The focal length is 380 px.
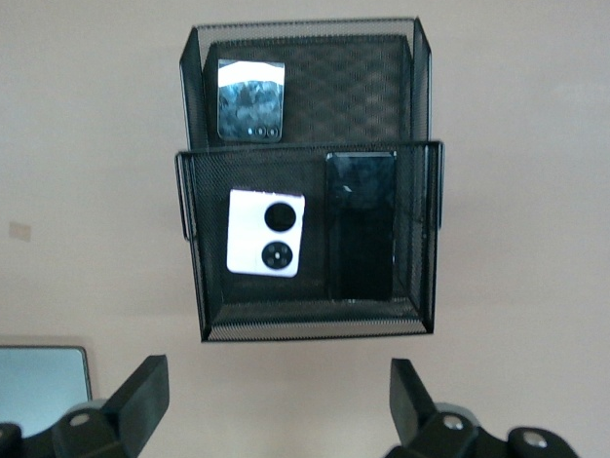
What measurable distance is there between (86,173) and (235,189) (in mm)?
254

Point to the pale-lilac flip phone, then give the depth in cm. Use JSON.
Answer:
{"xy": [265, 234], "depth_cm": 38.2}

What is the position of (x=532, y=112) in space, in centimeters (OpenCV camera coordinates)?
(30.2, -15.4, 49.3)

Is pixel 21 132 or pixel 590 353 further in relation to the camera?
pixel 590 353

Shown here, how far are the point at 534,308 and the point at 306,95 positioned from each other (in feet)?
1.477

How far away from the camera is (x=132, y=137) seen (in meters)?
0.501

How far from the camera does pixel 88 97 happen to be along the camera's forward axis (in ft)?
1.610

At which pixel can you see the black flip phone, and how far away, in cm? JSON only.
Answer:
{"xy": [251, 99], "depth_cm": 41.4}

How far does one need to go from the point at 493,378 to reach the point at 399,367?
0.536 m

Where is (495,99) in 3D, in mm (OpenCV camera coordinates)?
(250, -170, 490)

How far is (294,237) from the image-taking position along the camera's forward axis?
15.08 inches

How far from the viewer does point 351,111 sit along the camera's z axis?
49.2cm

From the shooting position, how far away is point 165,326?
559 millimetres

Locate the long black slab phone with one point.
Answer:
[362,225]

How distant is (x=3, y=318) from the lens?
21.91 inches

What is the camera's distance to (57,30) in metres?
0.474

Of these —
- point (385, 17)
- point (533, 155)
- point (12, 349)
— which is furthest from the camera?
point (12, 349)

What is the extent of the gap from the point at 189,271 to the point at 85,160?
0.205 meters

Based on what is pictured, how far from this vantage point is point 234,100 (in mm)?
415

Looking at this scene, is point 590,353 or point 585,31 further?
point 590,353
